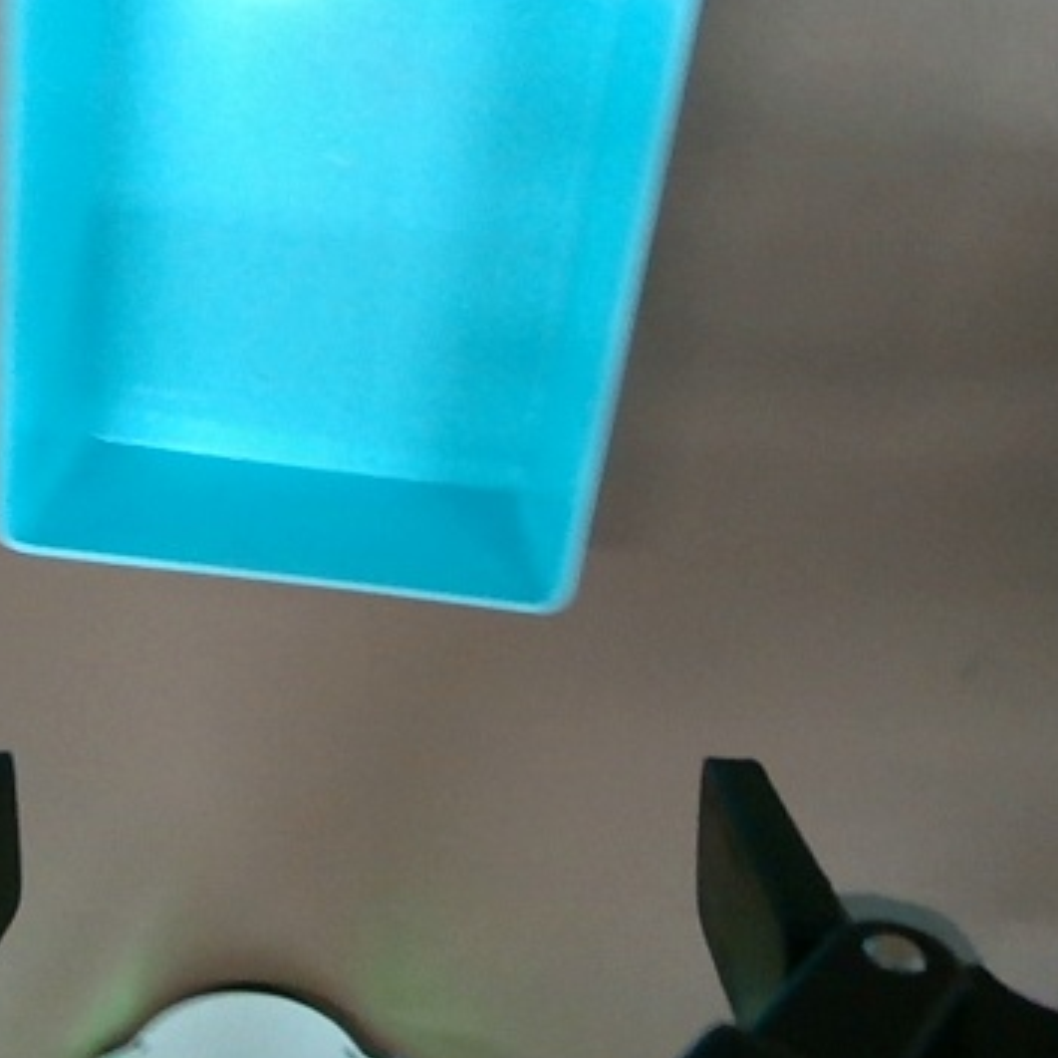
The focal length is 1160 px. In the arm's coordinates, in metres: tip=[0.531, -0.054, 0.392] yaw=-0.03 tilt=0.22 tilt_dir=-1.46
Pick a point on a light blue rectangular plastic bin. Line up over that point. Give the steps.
Light blue rectangular plastic bin: at (351, 1)
Where the gripper would land: (382, 265)
Gap right in the picture ≈ -0.011 m
Gap up in the picture ≈ 0.119 m
Picture right, in the arm's axes = (cos(yaw), sin(yaw)) = (cos(-0.03), sin(-0.03)) = (1.000, -0.030)
Picture up, in the arm's axes = (-sin(yaw), cos(yaw)) = (0.030, 1.000)
Move = gap right × picture right + gap up × picture up = -0.011 × (1.000, -0.030) + 0.119 × (0.030, 1.000) = (-0.007, 0.119) m
New position = tip + move = (0.531, -0.054) + (-0.007, 0.119) = (0.524, 0.065) m
Distance to move = √((-0.007)² + 0.119²) = 0.119 m
Lined up already (within 0.02 m)? 0.119 ≥ 0.02, so no
